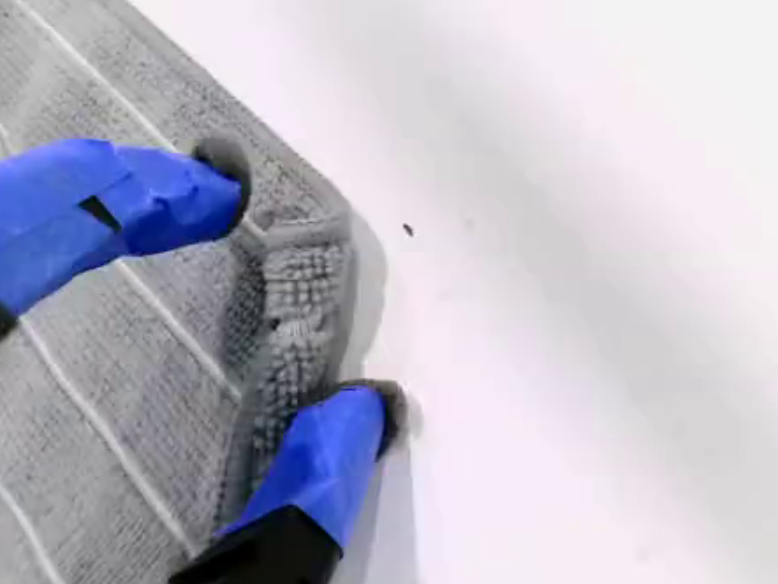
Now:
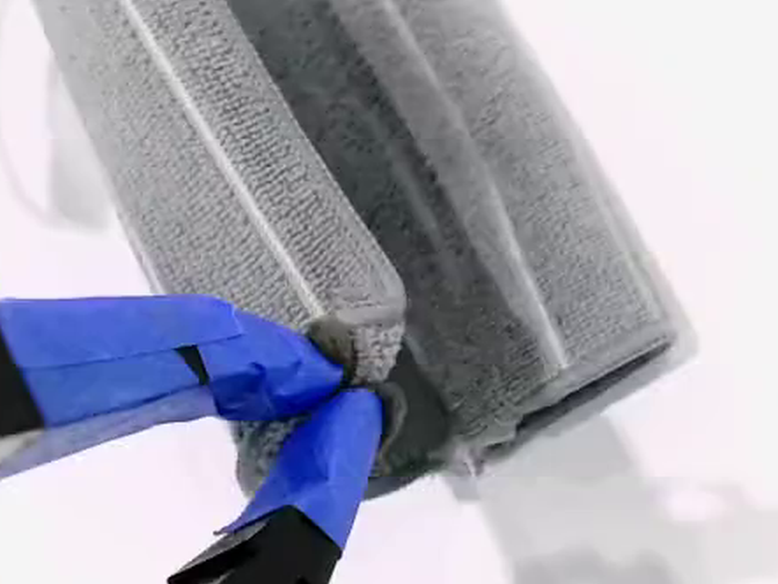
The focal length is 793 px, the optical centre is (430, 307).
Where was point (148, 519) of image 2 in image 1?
out of view
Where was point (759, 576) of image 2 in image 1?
out of view
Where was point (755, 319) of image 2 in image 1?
out of view
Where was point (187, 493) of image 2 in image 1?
out of view
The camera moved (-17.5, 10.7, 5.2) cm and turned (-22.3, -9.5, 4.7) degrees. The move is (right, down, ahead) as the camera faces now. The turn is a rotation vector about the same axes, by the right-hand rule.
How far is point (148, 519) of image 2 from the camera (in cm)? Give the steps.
Same point in image 1: out of view, so can't triangulate
Depth by eye ≈ 28.2 cm
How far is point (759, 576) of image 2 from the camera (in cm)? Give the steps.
Same point in image 1: out of view, so can't triangulate
Depth by eye ≈ 19.8 cm
